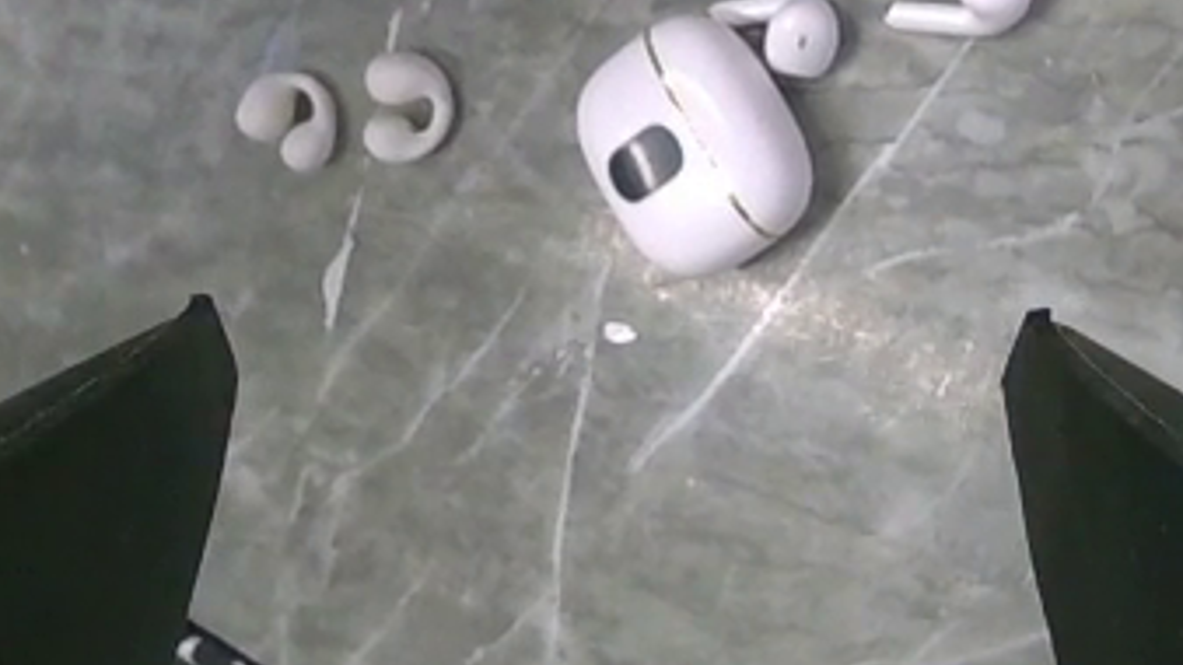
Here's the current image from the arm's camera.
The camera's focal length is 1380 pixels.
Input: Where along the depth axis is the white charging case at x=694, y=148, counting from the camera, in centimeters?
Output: 28.8cm
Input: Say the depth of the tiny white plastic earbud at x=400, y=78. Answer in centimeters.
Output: 34.0cm
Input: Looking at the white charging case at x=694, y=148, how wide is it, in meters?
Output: 0.043m
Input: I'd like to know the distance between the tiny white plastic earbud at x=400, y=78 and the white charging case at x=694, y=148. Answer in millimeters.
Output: 90mm
